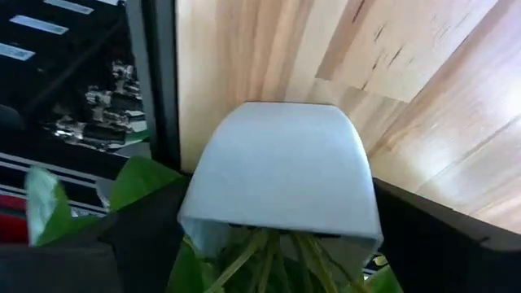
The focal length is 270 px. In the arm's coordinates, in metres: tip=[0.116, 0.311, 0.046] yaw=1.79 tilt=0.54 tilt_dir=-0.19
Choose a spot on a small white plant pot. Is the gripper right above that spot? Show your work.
Small white plant pot: pixel (281, 167)
Spot straight below the gripper: (285, 191)
Gap right in the picture ≈ -0.002 m
Gap up in the picture ≈ 0.021 m
Picture right, in the arm's axes = (cos(yaw), sin(yaw)) = (cos(1.79), sin(1.79)) = (-0.217, 0.976)
Picture up, in the arm's axes = (-sin(yaw), cos(yaw)) = (-0.976, -0.217)
Move = gap right × picture right + gap up × picture up = -0.002 × (-0.217, 0.976) + 0.021 × (-0.976, -0.217) = (-0.020, -0.007) m
Target = tip + move = (0.116, 0.311) + (-0.020, -0.007) = (0.096, 0.304) m
Length of the move = √((-0.020)² + (-0.007)²) = 0.021 m
Lined up (within 0.02 m)? 0.021 ≥ 0.02, so no
